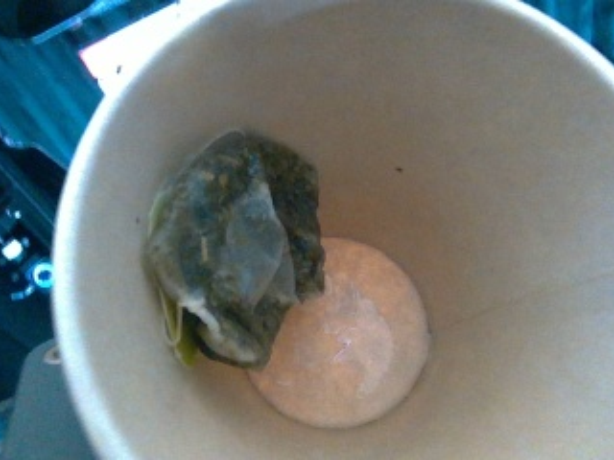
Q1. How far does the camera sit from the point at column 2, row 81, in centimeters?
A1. 109.8

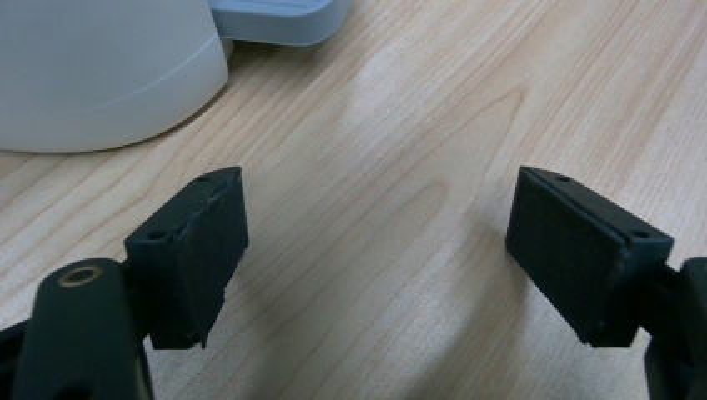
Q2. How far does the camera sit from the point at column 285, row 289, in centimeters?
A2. 10.0

